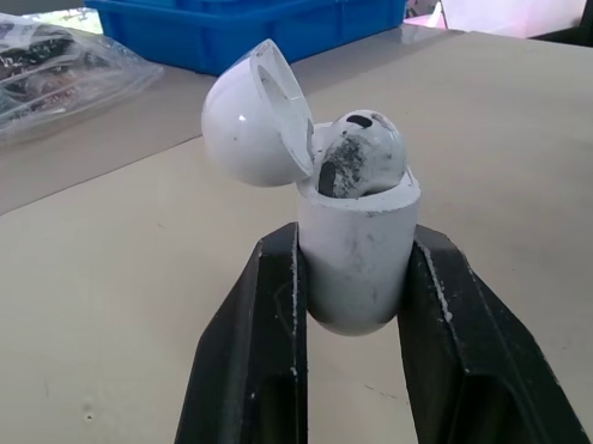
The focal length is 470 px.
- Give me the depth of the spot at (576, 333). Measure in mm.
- 166 mm
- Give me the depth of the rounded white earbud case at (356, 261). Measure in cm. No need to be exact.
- 7 cm
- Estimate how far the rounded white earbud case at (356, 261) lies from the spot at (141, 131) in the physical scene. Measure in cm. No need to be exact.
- 30 cm
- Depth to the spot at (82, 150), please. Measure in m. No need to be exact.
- 0.31 m
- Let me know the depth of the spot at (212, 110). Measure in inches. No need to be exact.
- 3 in
